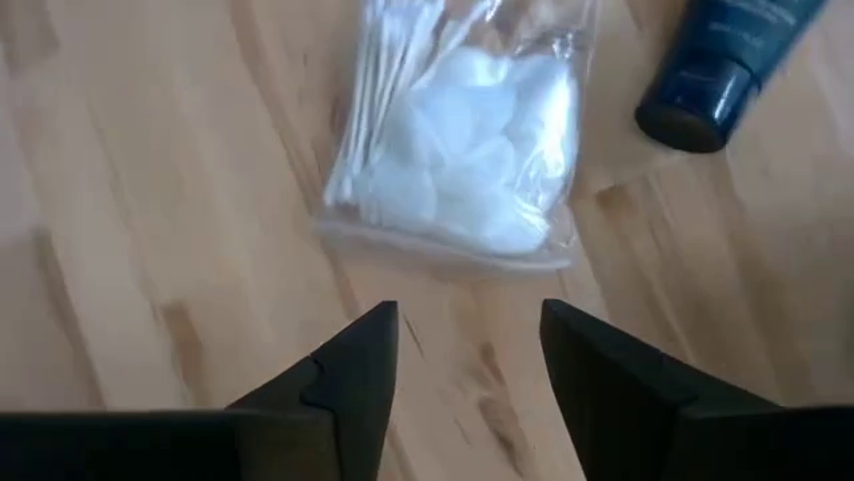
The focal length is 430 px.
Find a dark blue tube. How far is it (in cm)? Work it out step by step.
Location: (727, 60)
Edge pixels: (678, 27), (762, 86)
Size in pixels = √((762 - 678)² + (86 - 27)²) = 103 px
Real size ≈ 3.2 cm
Distance from the camera = focal length · real size / size in pixels = 430 · 3.2 / 103 = 13.4 cm
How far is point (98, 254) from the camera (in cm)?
20.1
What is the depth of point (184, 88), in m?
0.190
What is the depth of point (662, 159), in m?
0.151
